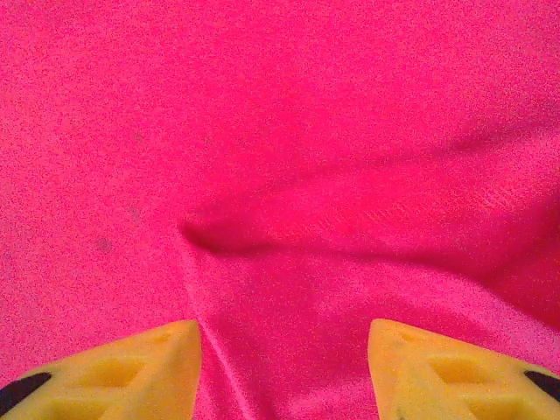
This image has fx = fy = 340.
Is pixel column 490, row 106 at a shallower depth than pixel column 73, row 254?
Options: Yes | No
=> Yes
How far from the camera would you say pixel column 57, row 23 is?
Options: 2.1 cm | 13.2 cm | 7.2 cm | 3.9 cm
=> 13.2 cm
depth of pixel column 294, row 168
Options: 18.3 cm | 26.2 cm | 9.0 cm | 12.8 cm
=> 12.8 cm
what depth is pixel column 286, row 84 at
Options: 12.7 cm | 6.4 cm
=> 12.7 cm
